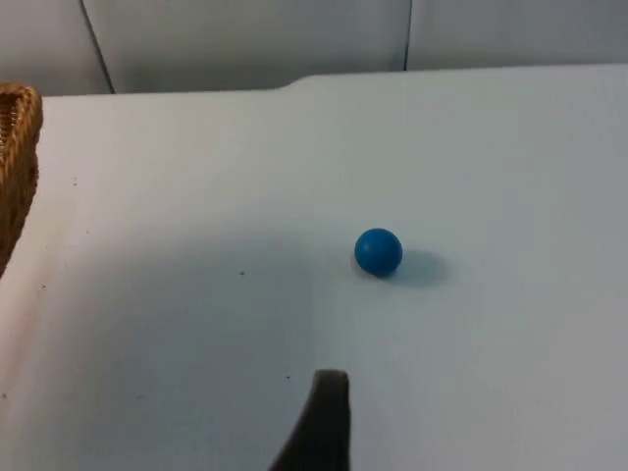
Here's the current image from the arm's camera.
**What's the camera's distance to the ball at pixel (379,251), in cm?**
The depth is 53.3 centimeters.

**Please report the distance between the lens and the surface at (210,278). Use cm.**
The surface at (210,278) sits about 57.1 centimeters away.

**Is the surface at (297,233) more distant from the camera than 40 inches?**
no

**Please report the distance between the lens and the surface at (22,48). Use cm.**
Depth: 80.4 centimeters.

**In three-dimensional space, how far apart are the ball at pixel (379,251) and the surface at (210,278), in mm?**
Roughly 163 millimeters.

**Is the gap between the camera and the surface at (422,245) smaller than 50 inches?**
yes

